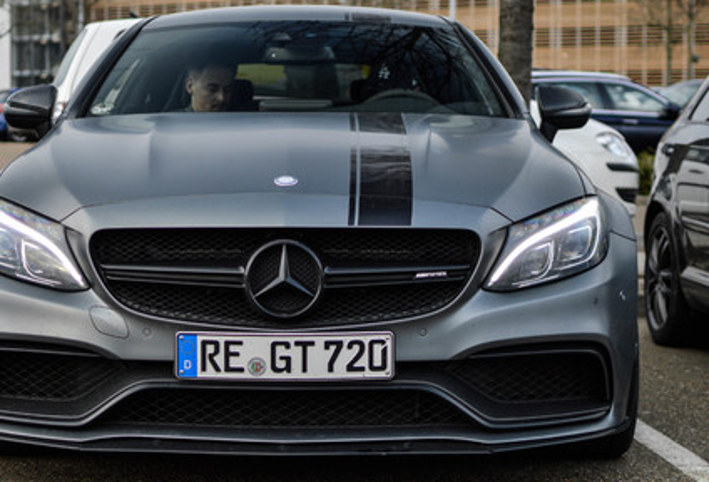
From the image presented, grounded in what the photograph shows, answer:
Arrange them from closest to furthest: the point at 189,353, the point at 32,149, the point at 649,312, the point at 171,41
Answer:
the point at 189,353 → the point at 32,149 → the point at 171,41 → the point at 649,312

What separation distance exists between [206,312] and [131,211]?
0.37 meters

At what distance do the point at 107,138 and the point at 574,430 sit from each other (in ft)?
5.87

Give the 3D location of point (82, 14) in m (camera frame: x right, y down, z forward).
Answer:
(-11.35, -9.47, 62.56)

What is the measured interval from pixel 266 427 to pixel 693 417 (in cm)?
217

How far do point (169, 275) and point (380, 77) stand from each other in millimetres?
1699

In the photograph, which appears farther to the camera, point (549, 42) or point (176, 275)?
point (549, 42)

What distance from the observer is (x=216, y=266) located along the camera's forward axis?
4.22 meters

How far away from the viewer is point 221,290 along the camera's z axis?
13.8ft

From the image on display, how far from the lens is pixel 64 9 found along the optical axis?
6364 centimetres

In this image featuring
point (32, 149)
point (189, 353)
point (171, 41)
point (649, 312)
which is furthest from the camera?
point (649, 312)

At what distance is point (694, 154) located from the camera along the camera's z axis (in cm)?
719

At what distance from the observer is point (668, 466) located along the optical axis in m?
4.87

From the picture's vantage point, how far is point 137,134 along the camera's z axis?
4976 mm

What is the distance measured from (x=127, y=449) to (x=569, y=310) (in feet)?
4.31

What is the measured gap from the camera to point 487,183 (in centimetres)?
450

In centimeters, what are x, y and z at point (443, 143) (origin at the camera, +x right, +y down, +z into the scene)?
(29, -32, 487)

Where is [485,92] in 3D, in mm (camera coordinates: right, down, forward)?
(492, -556, 5689)

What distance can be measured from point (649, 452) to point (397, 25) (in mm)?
2044

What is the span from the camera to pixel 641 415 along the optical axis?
19.0 feet

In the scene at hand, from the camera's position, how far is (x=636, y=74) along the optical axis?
68820 millimetres

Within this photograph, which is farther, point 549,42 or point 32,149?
point 549,42

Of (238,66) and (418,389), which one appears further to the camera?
(238,66)
